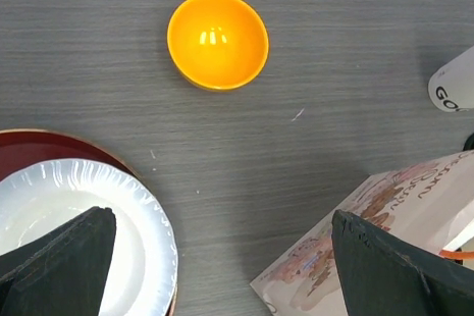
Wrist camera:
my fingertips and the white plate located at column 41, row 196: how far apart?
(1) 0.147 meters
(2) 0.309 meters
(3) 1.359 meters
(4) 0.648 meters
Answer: 2
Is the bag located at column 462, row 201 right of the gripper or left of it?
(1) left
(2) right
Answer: 2
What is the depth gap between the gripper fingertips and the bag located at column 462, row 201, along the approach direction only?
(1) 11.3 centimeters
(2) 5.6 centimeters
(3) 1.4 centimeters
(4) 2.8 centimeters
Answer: 2
